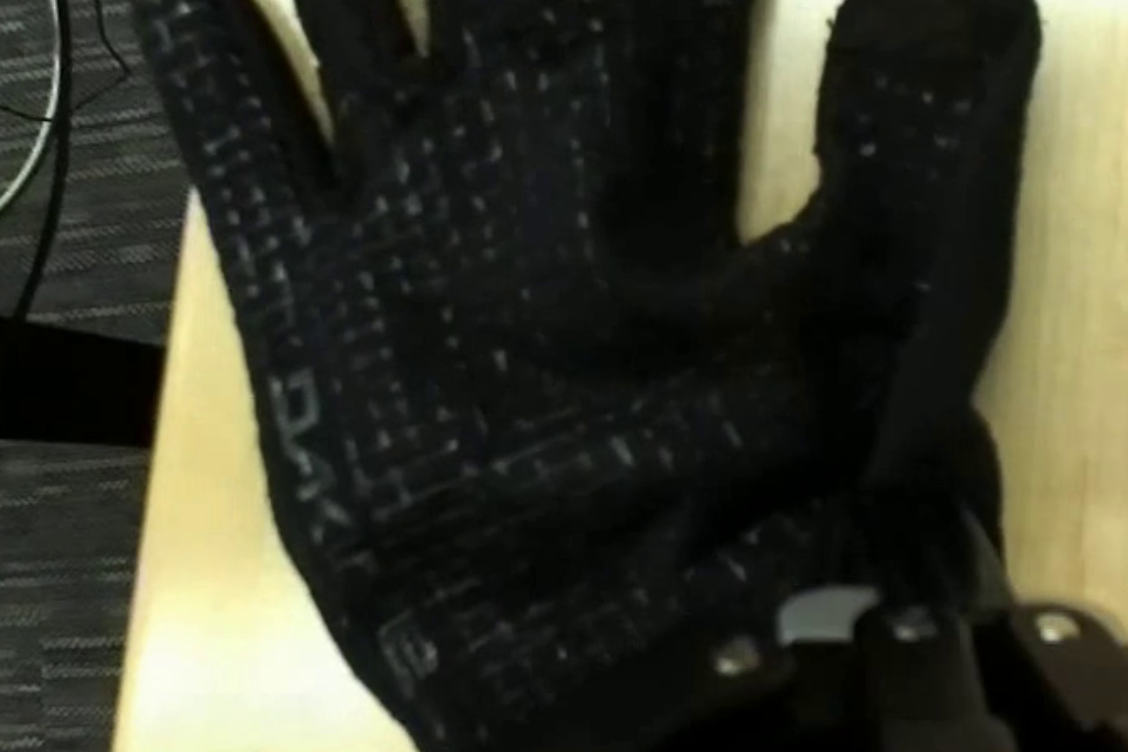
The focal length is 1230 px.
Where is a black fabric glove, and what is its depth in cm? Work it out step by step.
Pixel: (590, 392)
Endpoints: (238, 324), (1026, 104)
Size in the image = sqrt((1026 - 238)**2 + (324 - 104)**2) = 818 px
True size ~ 12.6 cm
Depth = focal length * true size / size in the image = 1230 * 12.6 / 818 = 18.9 cm
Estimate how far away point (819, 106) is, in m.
0.186
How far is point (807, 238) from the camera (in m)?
0.180
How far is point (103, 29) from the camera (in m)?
1.309
